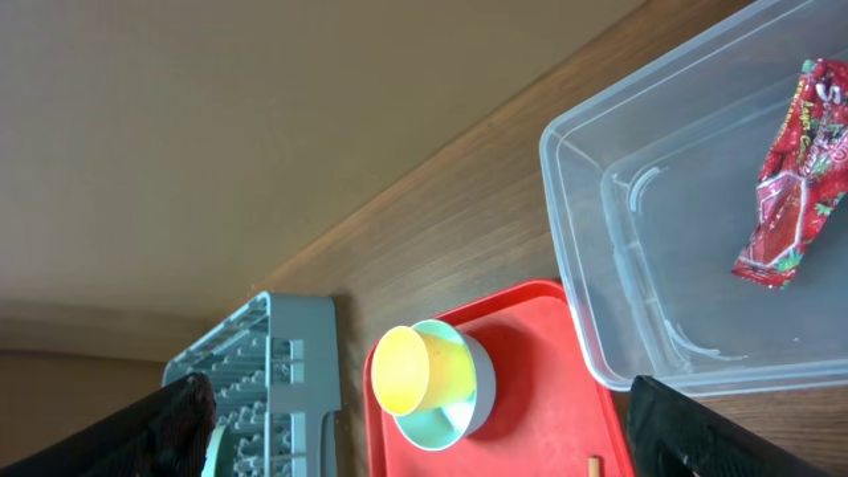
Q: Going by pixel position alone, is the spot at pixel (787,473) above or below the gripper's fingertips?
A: The spot at pixel (787,473) appears below the gripper's fingertips in the photo.
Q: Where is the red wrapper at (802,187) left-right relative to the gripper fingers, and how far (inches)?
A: Roughly 8.9 inches to the right.
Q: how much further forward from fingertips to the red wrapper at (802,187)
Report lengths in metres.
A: Close to 0.173 metres.
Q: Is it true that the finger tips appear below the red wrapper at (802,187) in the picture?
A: Yes.
